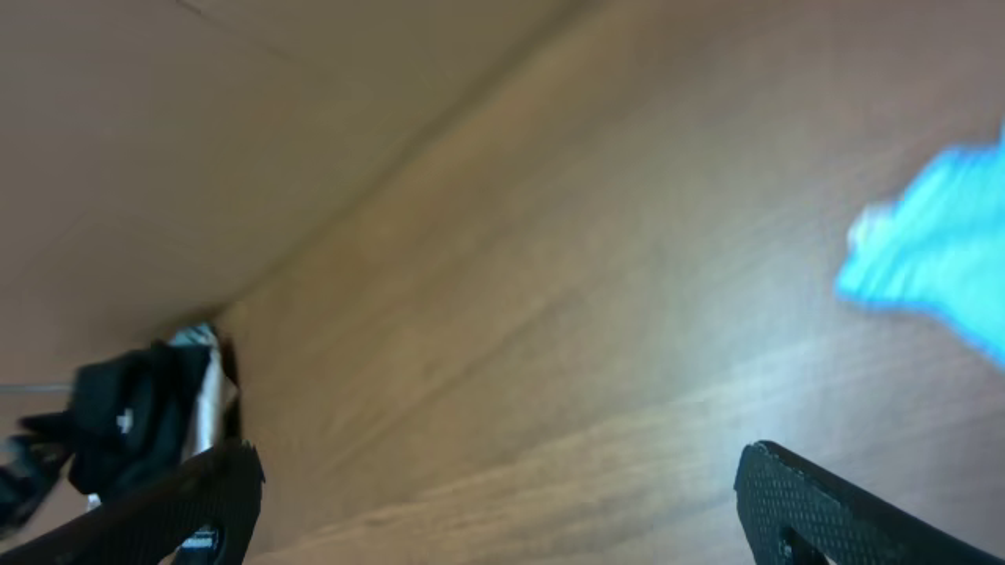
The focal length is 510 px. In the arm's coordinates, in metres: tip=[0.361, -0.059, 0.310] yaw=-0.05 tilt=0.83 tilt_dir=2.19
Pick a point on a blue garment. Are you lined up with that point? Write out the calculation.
Blue garment: at (927, 266)
Going straight down, the gripper lands at: (758, 403)
Error right in the image: about 0.100 m
Error up in the image: about 0.081 m
Image right, in the arm's axes = (cos(yaw), sin(yaw)) = (cos(-0.05), sin(-0.05)) = (0.999, -0.050)
Image up, in the arm's axes = (-sin(yaw), cos(yaw)) = (0.050, 0.999)
Move = error right * image right + error up * image up = 0.100 * (0.999, -0.050) + 0.081 * (0.050, 0.999) = (0.104, 0.076) m
Goal = tip + move = (0.361, -0.059) + (0.104, 0.076) = (0.465, 0.017) m
Distance to move = sqrt(0.104^2 + 0.076^2) = 0.129 m
Lined up (within 0.02 m)? 0.129 >= 0.02, so no
